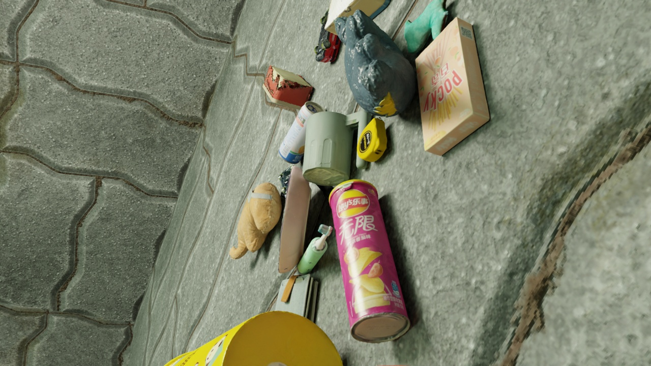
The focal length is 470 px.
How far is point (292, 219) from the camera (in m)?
0.81
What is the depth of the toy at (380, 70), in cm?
66.5
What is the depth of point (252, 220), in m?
1.04
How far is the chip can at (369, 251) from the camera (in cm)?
60.0
